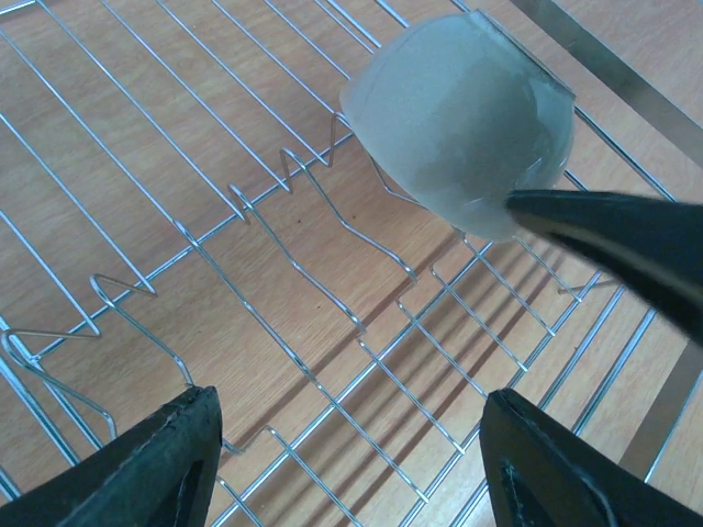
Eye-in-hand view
Operator: If the white bowl at (457,112) were pushed directly away from the centre of the photo, which way would it move in the image, right or left?
A) right
B) left
Robot: A
Operator: To get the white bowl at (457,112) more centred, should the arm rotate the camera a bit right?
A) no
B) yes
Robot: B
